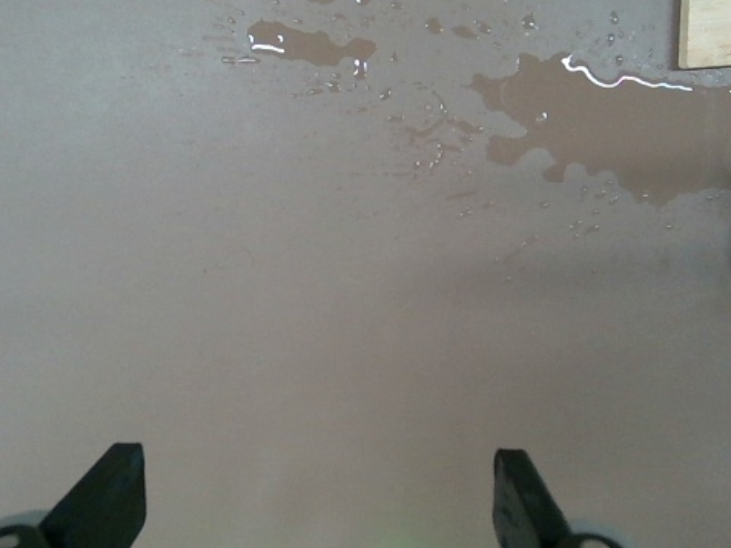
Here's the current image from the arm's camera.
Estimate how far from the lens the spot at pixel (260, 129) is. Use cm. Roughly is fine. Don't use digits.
fifty-eight centimetres
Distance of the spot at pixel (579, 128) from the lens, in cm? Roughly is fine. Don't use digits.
fifty-eight centimetres
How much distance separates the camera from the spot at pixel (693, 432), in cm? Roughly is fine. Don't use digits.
sixty-seven centimetres
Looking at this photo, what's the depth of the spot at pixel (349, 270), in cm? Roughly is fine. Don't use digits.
sixty-two centimetres
